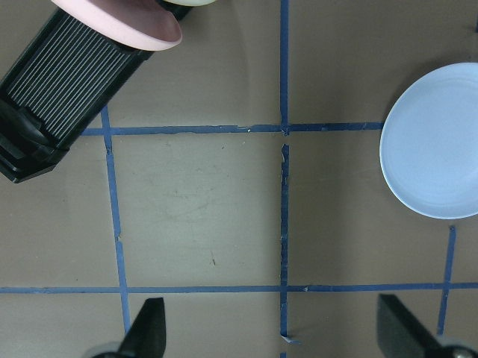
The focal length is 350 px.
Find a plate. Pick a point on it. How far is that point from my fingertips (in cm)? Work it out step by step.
Where the fingertips would meet: pixel (267, 304), depth ≈ 16.0 cm
Plate: pixel (429, 141), depth ≈ 46.1 cm
Forward = object depth − fingertip depth = 46.1 − 16.0 = 30.1 cm
Right of the fingertips ≈ 23.8 cm
Down from the fingertips ≈ -11.0 cm
Total distance = √(forward² + right² + down²) = √(30.1² + 23.8² + (-11.0)²) = 39.9 cm
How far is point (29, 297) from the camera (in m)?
0.530
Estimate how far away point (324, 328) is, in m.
0.535
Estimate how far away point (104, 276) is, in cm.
52.0
